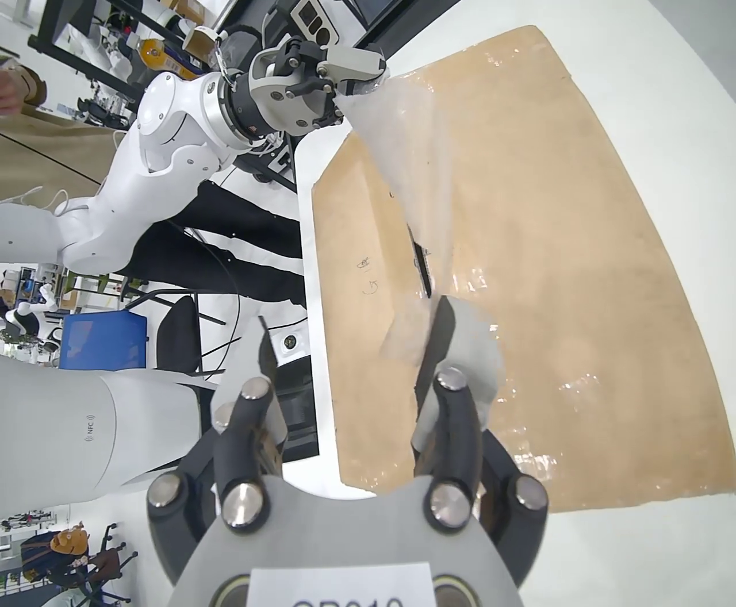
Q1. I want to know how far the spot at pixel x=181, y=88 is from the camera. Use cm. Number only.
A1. 26.0

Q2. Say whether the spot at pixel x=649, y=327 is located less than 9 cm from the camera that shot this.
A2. No

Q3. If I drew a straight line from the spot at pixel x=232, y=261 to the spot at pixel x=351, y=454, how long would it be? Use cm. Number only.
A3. 81.4

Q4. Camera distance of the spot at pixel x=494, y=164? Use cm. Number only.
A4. 17.5

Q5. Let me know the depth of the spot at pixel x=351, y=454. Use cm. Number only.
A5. 22.7

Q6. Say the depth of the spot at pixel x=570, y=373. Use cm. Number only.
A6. 13.9

